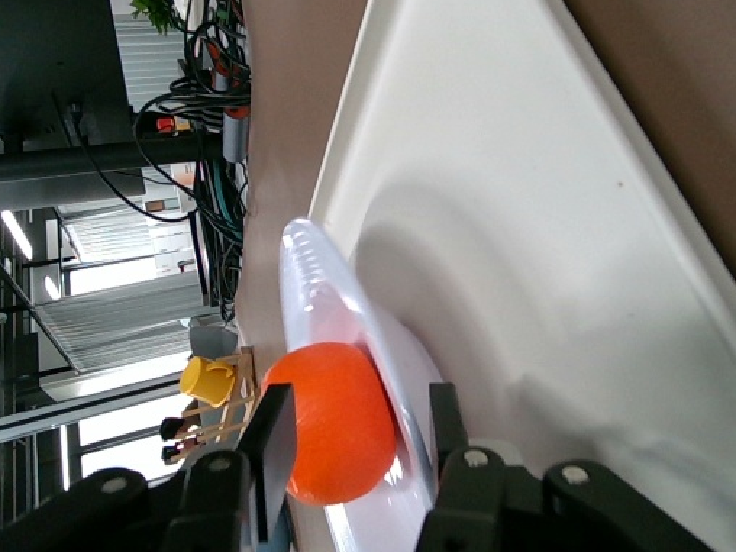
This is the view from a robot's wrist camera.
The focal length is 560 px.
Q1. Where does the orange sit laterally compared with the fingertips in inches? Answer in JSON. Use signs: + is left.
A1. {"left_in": 0.4}

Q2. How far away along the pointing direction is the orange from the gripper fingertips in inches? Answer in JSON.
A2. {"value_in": 1.4}

